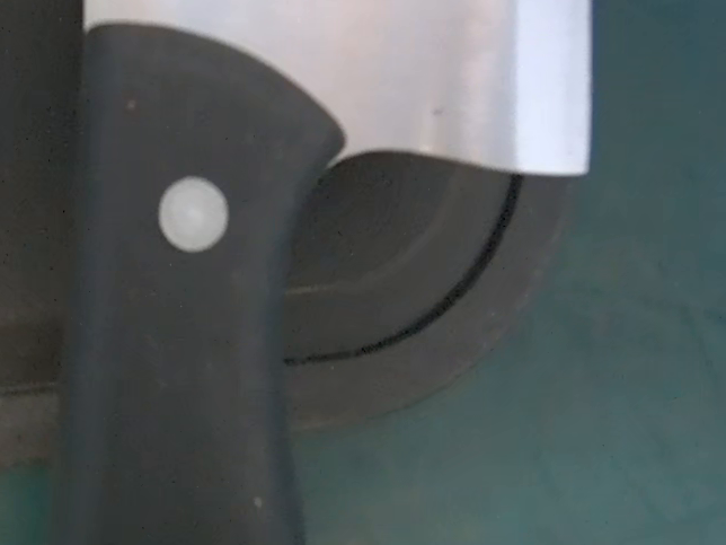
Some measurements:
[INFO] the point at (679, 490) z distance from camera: 0.15 metres
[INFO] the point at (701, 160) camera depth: 0.16 metres
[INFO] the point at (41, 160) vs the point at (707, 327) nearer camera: the point at (41, 160)
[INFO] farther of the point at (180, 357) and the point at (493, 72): the point at (493, 72)
